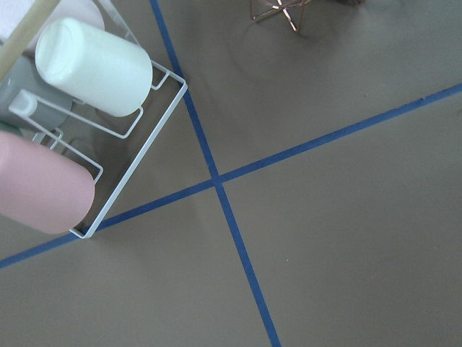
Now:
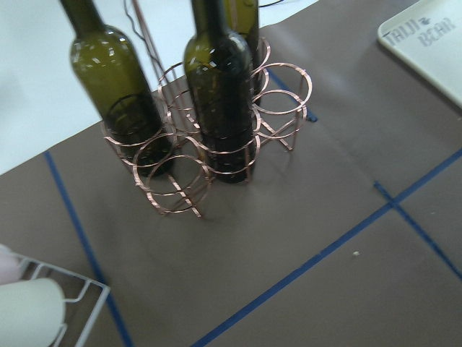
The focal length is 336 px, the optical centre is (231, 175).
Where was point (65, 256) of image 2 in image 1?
[144, 45]
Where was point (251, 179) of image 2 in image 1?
[363, 0]
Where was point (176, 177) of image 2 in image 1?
out of view
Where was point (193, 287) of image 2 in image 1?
[275, 102]
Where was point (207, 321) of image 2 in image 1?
[285, 137]
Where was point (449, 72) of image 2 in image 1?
out of view
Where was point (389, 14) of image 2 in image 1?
out of view
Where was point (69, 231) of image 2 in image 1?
[150, 20]
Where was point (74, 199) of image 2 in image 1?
out of view
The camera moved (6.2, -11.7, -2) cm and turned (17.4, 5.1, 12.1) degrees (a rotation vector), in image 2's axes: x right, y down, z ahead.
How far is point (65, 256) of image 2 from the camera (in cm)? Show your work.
Match in image 1: (144, 45)
Lens distortion: small
Without the rotation = (144, 45) rotated by (-17.4, -5.1, -12.1) degrees = (103, 173)
Shift in y = 173 - 256 = -83 px
Pixels from centre = 173 - 175 = -2 px
Depth = (focal length × move down - pixels from centre × move ahead) / shift = (336 × (-11.7) - (-2) × (-2)) / (-83) = (-3931.2 - 4) / (-83) = -3935.2 / (-83) = 47.4 cm
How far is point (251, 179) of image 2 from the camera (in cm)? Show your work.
Match in image 1: (363, 0)
Lens distortion: small
Without the rotation = (363, 0) rotated by (-17.4, -5.1, -12.1) degrees = (293, 100)
Shift in y = 100 - 179 = -79 px
Pixels from centre = 100 - 175 = -75 px
Depth = (focal length × move down - pixels from centre × move ahead) / shift = (336 × (-11.7) - (-75) × (-2)) / (-79) = (-3931.2 - 150) / (-79) = -4081.2 / (-79) = 51.7 cm
